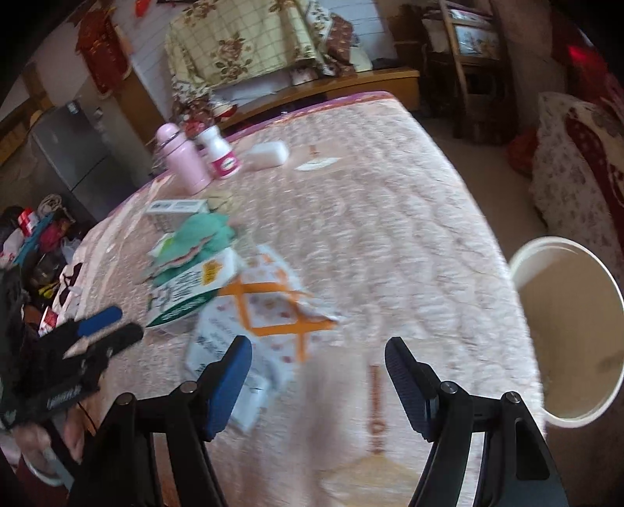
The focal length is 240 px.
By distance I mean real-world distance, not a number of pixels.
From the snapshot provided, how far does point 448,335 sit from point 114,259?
26.50 inches

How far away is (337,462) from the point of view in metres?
0.118

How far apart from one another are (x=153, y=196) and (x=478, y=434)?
2.812 ft

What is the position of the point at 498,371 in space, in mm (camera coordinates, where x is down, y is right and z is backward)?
(64, 121, -115)

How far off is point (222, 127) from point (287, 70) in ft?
1.916

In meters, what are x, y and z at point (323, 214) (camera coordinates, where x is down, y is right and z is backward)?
(-0.066, 0.008, -0.257)

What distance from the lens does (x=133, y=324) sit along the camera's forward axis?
0.150 meters

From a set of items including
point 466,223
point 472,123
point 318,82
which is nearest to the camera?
point 466,223

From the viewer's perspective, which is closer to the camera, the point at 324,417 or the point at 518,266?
the point at 324,417

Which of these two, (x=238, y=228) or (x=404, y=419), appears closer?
(x=404, y=419)

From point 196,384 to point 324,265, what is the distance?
0.159 m

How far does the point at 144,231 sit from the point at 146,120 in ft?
5.771

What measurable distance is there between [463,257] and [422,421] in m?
0.152

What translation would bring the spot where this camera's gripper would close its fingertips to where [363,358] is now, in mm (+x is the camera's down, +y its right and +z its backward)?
(22, 32, -27)

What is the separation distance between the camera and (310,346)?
0.174 m

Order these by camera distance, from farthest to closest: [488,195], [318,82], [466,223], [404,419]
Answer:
[318,82] > [488,195] > [466,223] > [404,419]

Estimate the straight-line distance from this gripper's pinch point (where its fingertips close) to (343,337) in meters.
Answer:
0.046

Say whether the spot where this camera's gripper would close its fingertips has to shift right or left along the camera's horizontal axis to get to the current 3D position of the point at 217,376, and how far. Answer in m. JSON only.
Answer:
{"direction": "left", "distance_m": 0.039}

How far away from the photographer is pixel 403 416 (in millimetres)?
124

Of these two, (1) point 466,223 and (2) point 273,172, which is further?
(2) point 273,172

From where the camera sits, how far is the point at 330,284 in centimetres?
20.1

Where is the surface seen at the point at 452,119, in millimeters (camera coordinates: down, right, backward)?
(-920, 811, -1031)

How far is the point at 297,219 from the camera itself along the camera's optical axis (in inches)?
10.56

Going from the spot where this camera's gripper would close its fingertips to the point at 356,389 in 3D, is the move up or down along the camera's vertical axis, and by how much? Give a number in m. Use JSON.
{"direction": "down", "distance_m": 0.039}

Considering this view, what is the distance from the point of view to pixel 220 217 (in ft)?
0.853

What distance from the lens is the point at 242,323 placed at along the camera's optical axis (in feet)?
0.552

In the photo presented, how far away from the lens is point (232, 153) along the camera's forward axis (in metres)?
0.399
